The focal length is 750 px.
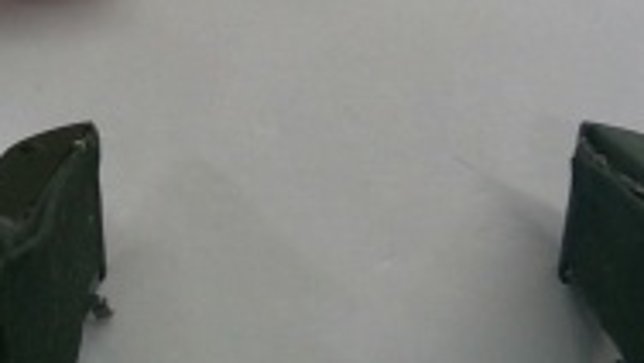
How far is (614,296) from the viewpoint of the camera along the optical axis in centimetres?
8.5

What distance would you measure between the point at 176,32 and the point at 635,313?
80mm

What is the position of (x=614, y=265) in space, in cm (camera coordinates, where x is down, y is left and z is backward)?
(0.9, -3.2, -8.4)

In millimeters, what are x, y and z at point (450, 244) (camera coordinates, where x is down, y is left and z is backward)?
(8, -16, -99)

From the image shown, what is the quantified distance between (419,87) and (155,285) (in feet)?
0.154

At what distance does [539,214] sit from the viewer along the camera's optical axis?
101 millimetres

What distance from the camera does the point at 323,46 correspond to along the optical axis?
0.375ft

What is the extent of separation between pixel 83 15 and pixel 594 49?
0.270ft

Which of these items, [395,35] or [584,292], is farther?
[395,35]

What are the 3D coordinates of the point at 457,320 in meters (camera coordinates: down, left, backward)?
(0.017, -0.016, -0.094)

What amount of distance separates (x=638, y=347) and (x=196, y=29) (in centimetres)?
8.2

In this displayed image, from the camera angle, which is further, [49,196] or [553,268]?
[553,268]

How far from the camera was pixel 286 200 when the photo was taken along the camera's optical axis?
0.100 metres

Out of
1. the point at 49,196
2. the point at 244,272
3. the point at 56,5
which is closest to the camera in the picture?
the point at 49,196

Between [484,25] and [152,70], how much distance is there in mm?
52

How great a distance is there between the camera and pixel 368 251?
98mm

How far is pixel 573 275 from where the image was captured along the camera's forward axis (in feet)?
0.311

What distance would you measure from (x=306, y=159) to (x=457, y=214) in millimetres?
21

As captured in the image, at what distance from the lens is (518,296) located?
0.316ft

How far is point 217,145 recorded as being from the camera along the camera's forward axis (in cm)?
10.3

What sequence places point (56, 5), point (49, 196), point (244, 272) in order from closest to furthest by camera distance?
point (49, 196) → point (244, 272) → point (56, 5)

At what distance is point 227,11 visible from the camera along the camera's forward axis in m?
0.128

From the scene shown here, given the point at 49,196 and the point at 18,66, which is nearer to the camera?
the point at 49,196
